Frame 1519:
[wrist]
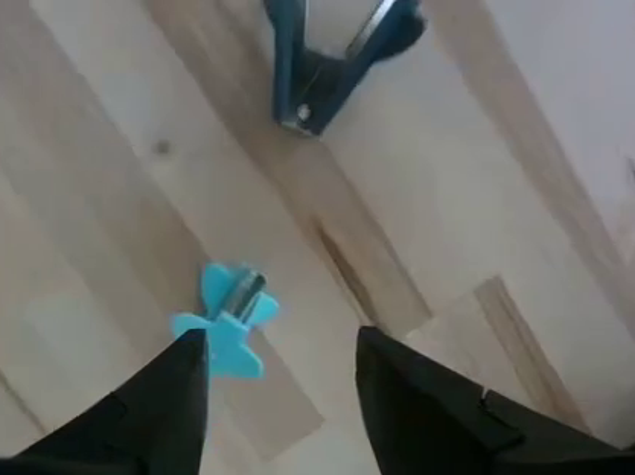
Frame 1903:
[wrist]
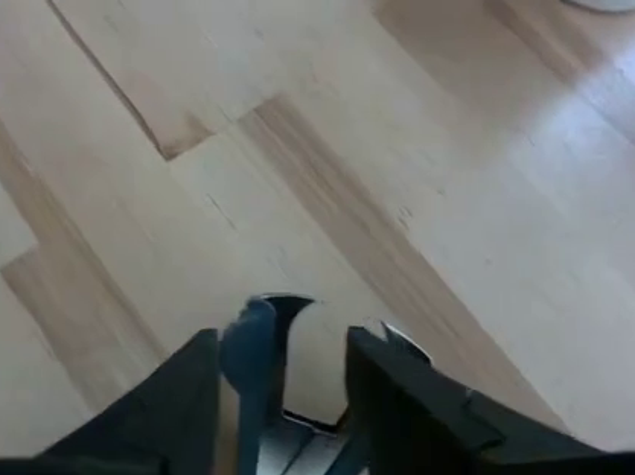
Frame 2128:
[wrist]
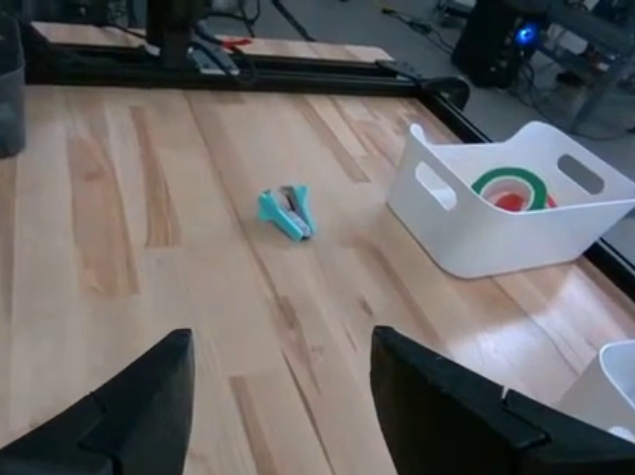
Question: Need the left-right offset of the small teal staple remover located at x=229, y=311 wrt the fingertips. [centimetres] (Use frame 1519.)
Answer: Left: 1.7 cm

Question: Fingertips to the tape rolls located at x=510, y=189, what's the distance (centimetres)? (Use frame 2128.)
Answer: ~41.2 cm

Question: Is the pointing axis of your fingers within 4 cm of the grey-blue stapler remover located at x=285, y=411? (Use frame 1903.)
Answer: Yes

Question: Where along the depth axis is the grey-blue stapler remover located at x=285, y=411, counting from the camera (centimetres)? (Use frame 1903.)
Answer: ~12.6 cm

